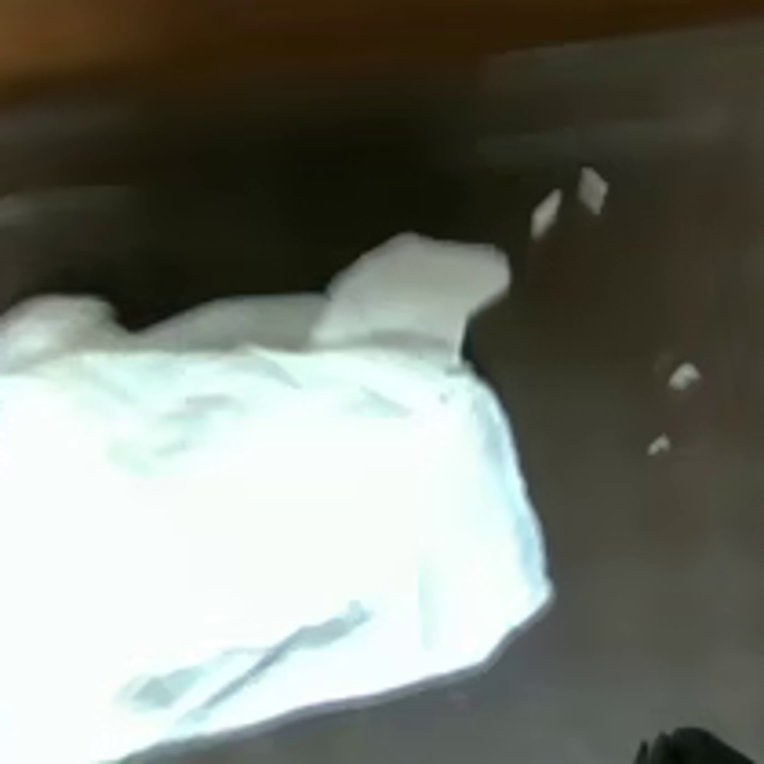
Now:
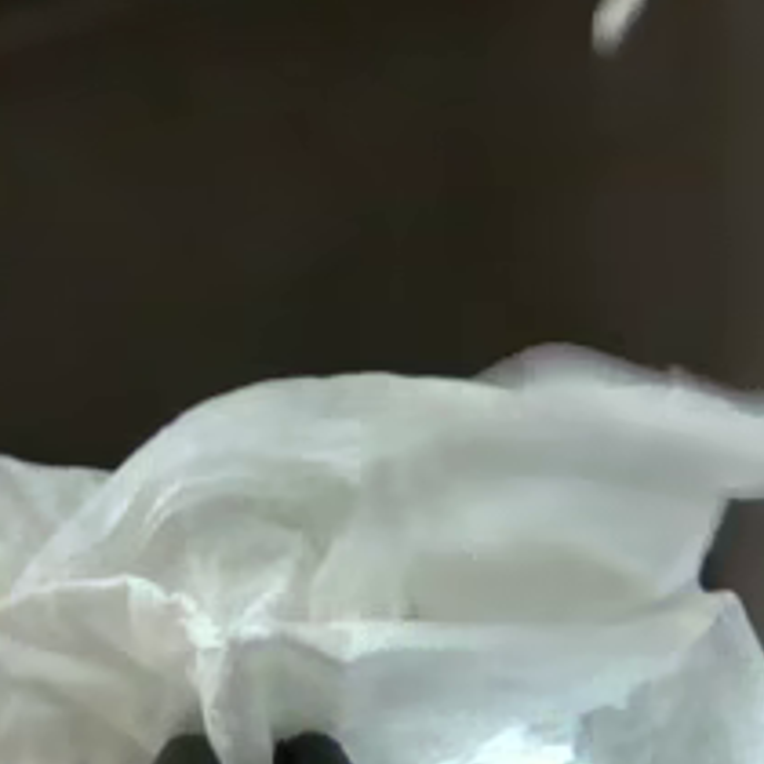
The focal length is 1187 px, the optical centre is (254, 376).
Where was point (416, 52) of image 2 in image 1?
[444, 223]
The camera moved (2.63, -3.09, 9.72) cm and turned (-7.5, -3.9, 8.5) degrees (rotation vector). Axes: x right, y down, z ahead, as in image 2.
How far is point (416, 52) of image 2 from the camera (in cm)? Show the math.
In image 1: (444, 223)
Lens distortion: small
Corrected for the turn = (444, 223) rotated by (7.5, 3.9, -8.5) degrees = (497, 25)
Disparity in x = 497 − 416 = 81 px
Pixels from centre = 497 − 254 = 243 px
Depth = (focal length × move right − pixels from centre × move ahead) ÷ disparity = (1187 × 2.63 − 243 × 9.72) ÷ 81 = (3121.81 − 2361.96) ÷ 81 = 759.85 ÷ 81 = 9.4 cm
